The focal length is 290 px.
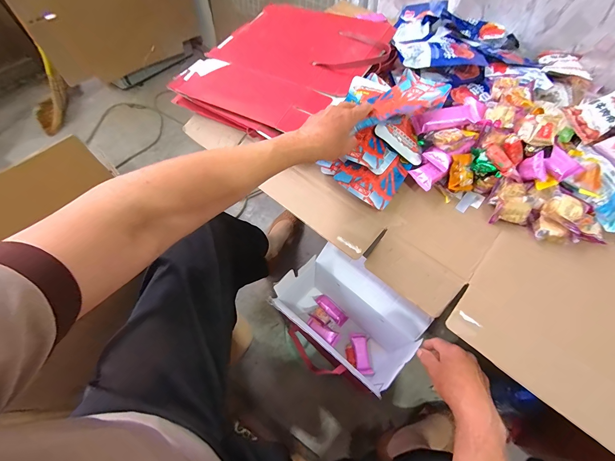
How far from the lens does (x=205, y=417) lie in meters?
0.40

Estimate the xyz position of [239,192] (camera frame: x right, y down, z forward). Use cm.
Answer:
(-8.0, -4.4, 33.8)

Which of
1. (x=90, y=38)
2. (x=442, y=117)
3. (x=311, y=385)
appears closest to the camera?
(x=442, y=117)

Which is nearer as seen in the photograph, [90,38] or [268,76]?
[268,76]

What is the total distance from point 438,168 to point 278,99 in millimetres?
318

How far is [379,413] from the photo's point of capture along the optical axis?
726mm

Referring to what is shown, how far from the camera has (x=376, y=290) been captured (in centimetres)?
58.3

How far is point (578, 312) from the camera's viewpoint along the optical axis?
40.1 cm

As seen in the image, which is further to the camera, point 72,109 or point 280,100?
point 72,109

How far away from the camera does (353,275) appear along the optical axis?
0.60 metres

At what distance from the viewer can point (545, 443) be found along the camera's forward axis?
2.095 ft

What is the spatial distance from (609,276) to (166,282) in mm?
656

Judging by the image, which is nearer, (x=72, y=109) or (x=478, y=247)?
(x=478, y=247)

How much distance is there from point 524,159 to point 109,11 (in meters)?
1.59

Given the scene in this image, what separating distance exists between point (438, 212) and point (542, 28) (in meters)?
0.47

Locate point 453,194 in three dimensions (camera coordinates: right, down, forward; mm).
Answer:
(246, -61, 482)

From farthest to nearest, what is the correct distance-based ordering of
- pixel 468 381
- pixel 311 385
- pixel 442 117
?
pixel 311 385, pixel 442 117, pixel 468 381

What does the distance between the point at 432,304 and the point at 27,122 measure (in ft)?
5.52

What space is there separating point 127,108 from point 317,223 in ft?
3.87

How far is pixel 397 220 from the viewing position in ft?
1.56

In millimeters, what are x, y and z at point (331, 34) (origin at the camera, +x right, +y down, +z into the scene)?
(53, -430, 627)

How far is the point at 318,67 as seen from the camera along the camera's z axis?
57.6 centimetres

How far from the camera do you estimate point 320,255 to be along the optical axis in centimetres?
63.3
